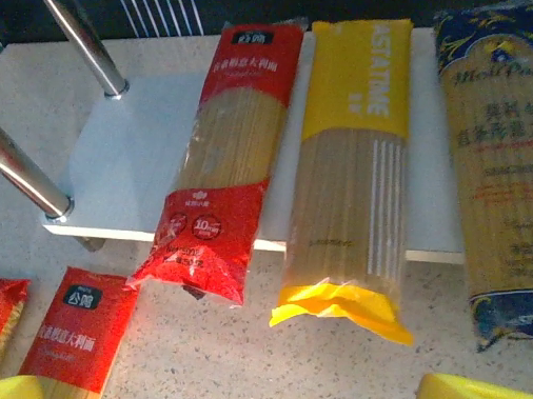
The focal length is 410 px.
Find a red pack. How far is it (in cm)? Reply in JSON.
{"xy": [75, 346], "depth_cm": 35.2}
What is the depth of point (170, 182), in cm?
36.8
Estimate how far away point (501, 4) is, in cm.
33.5
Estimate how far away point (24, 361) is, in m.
0.367
